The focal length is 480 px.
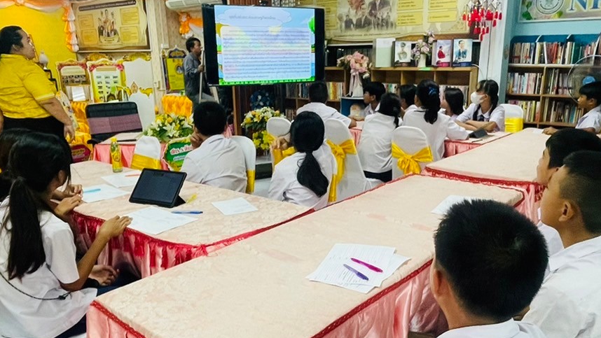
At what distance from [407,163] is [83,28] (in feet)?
30.7

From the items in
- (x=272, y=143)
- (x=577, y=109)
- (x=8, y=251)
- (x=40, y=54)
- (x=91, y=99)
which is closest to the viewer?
(x=8, y=251)

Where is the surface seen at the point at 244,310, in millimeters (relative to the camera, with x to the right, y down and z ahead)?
(-146, 379, 1256)

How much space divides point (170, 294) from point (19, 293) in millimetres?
573

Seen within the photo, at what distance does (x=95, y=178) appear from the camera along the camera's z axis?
9.29ft

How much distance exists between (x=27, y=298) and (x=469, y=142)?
346 centimetres

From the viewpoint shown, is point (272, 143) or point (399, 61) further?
point (399, 61)

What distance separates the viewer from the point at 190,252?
1779 millimetres

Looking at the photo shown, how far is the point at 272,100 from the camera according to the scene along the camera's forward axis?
23.6 feet

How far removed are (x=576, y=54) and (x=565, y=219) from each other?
4662 mm

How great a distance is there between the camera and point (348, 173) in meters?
3.60

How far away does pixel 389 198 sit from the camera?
2.25 metres

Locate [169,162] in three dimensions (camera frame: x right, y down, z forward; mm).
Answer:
(-893, -33, 3340)

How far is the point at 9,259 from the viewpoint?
1503mm

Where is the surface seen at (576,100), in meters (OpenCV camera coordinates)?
(3.11, -0.76, 5.34)

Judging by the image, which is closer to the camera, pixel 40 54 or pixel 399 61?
pixel 399 61

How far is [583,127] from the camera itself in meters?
4.30

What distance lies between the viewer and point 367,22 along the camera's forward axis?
6.44 m

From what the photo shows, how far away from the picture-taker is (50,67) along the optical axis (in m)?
10.3

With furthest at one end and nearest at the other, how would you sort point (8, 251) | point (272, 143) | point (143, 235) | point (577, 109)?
point (577, 109) > point (272, 143) > point (143, 235) > point (8, 251)

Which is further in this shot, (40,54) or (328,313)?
(40,54)

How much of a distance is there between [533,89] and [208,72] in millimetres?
3779

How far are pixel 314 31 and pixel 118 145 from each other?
3.79m
